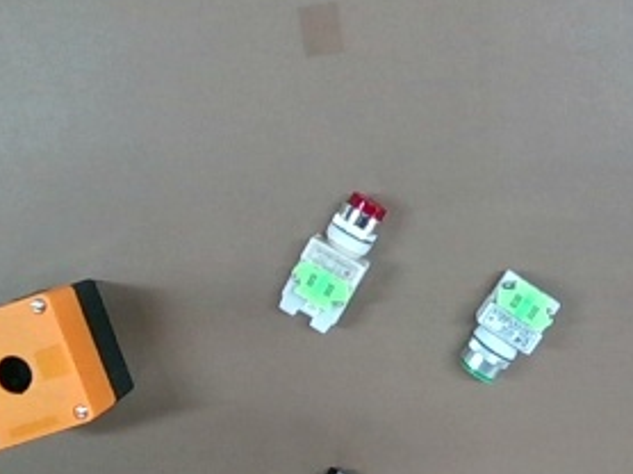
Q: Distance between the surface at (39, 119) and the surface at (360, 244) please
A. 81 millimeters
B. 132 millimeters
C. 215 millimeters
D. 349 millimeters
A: C
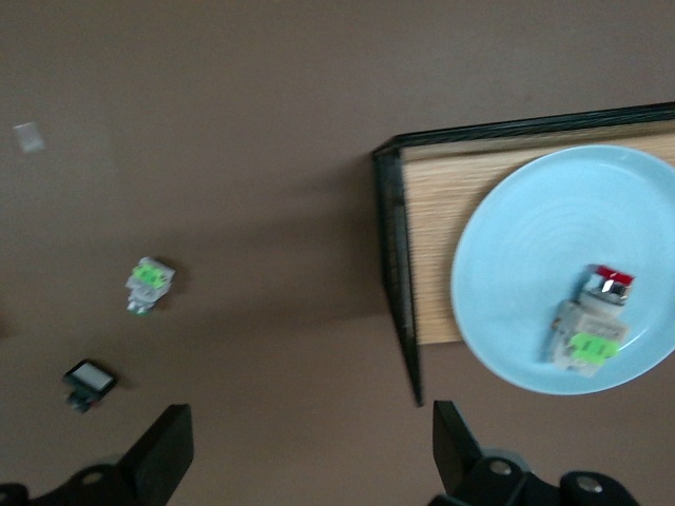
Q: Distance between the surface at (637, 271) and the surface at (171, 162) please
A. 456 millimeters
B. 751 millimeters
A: A
